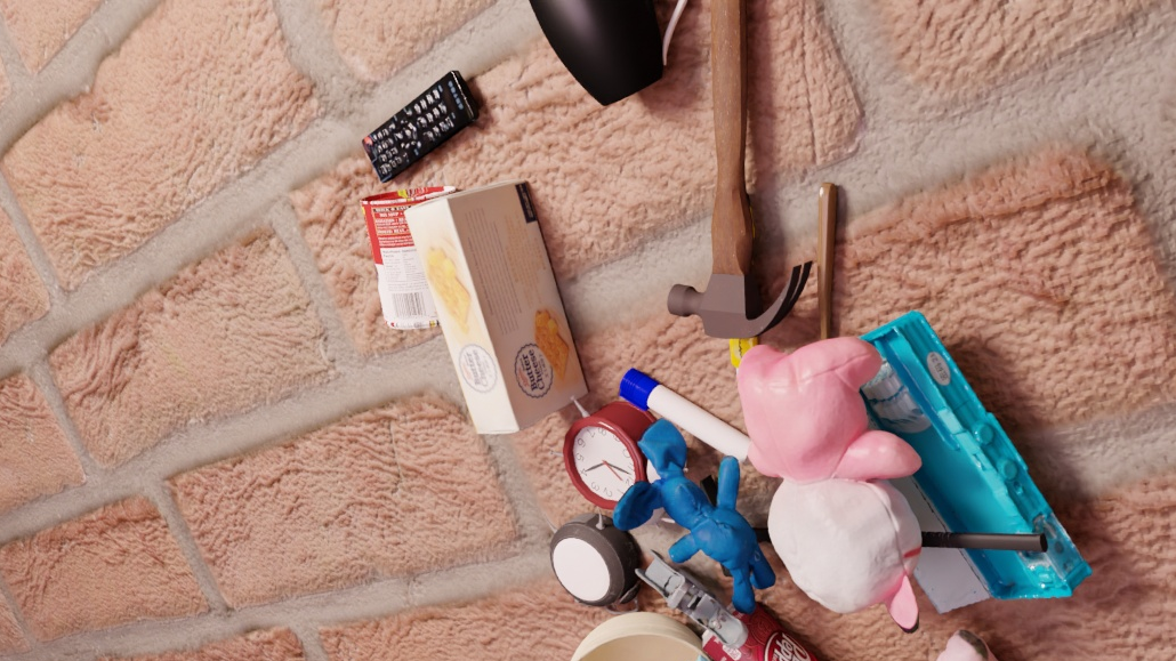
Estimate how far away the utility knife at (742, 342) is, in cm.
84.7
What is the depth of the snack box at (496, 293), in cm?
92.8
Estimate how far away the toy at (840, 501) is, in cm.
75.9
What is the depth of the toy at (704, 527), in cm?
87.0
